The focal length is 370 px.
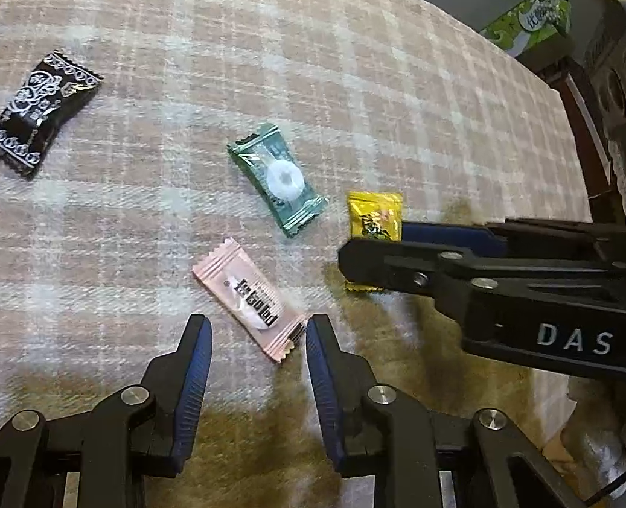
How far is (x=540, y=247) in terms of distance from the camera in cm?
14.2

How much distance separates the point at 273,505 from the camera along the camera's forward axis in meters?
0.13

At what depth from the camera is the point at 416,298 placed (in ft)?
0.62

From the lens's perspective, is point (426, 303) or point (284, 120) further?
point (426, 303)

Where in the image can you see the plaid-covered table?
(268,27)

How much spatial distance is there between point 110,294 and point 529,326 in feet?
0.42

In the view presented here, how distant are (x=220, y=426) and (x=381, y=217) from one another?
0.376 feet

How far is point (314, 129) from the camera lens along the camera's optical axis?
0.570 ft

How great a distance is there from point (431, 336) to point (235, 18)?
19.6 centimetres

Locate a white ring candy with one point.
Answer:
(276,178)

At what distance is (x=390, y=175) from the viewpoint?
0.20 meters

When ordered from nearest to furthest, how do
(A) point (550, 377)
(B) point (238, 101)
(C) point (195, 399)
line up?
(C) point (195, 399) → (B) point (238, 101) → (A) point (550, 377)

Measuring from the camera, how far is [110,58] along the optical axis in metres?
0.12

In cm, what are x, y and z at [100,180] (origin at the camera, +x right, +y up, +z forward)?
(-7.7, 2.7, 11.9)

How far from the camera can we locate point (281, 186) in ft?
0.50

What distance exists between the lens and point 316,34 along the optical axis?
187 mm

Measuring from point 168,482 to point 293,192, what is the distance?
0.13 meters

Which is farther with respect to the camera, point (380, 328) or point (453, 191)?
point (453, 191)

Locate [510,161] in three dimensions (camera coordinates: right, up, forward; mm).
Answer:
(169, 73, 277)

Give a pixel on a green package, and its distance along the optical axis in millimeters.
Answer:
(534,18), 640 millimeters
